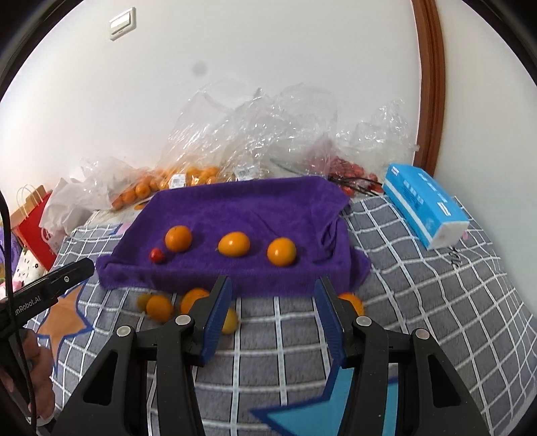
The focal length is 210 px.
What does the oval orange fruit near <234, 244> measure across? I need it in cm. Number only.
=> 4.3
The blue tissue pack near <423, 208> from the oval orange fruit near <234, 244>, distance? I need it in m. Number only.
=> 0.265
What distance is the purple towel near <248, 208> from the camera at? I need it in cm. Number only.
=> 34.7
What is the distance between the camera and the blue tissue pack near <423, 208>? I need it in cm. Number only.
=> 23.5
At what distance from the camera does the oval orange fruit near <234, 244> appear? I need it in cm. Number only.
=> 25.2
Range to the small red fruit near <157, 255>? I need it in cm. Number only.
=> 25.6
